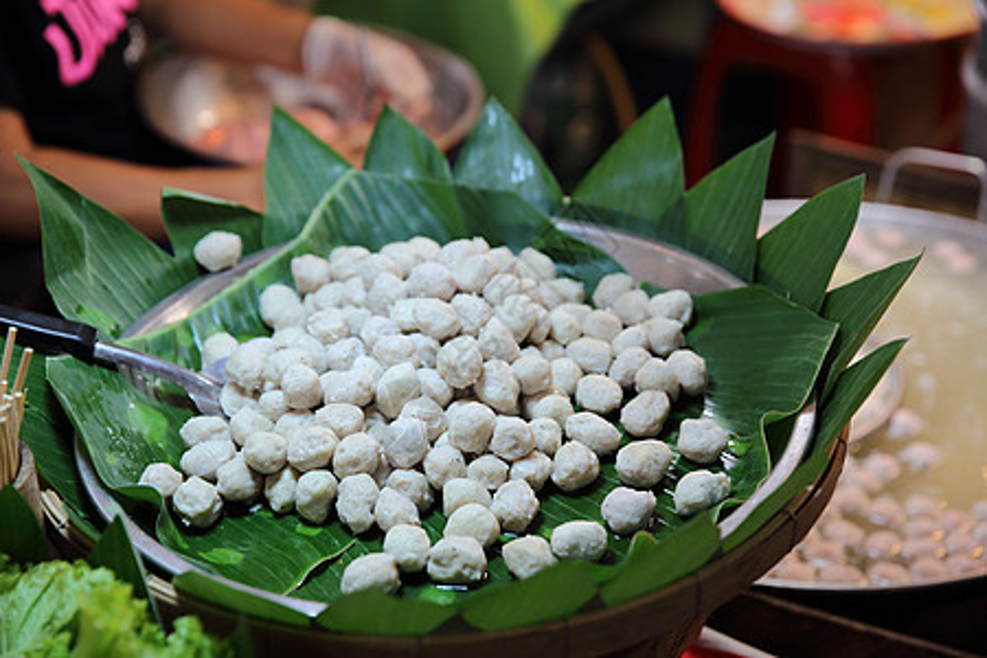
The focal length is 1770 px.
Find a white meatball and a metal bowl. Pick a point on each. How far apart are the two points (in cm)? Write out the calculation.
White meatball: at (457, 562), depth ≈ 86.0 cm
Metal bowl: at (257, 91), depth ≈ 171.3 cm
Difference across the image ≈ 40.4 cm
Depth difference = 171.3 - 86.0 = 85.3 cm
Straight-line distance = √(difference across the image² + depth difference²) = √(40.4² + 85.3²) = 94.4 cm
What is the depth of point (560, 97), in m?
2.071
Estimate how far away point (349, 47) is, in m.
1.699
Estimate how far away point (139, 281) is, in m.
1.044
